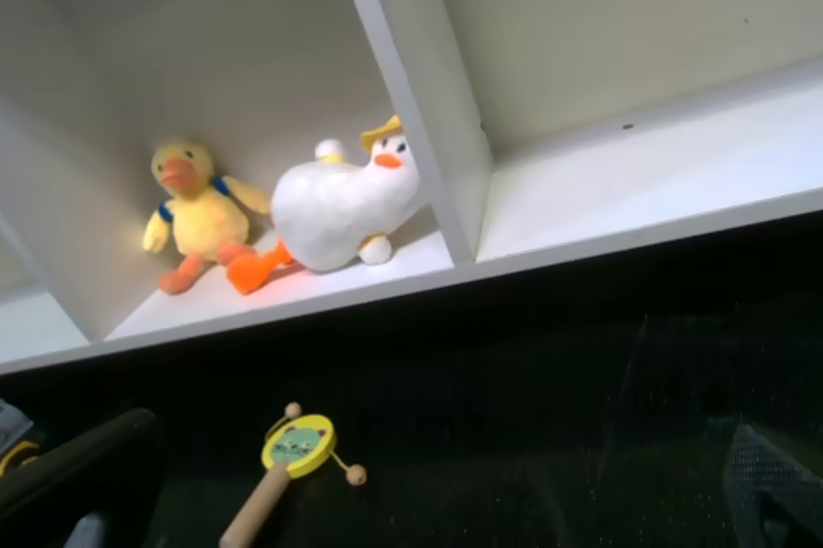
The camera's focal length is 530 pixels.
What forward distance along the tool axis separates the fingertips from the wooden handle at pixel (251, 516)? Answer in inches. About 4.9 in
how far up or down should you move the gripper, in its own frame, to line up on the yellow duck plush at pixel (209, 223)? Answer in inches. 4.5 in down
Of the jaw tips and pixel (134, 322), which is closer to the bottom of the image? The jaw tips
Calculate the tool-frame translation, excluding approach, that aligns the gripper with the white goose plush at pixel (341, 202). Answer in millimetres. 53 mm to the left, then 55 mm down
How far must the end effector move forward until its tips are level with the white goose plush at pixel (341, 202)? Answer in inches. About 9.7 in
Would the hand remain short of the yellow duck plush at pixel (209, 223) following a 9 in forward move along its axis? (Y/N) Y
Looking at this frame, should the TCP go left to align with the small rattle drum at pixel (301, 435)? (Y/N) Y
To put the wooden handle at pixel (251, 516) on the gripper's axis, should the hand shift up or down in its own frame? Down
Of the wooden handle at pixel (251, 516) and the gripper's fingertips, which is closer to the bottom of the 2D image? The wooden handle at pixel (251, 516)
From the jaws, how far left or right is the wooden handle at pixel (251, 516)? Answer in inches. 3.9 in to the left
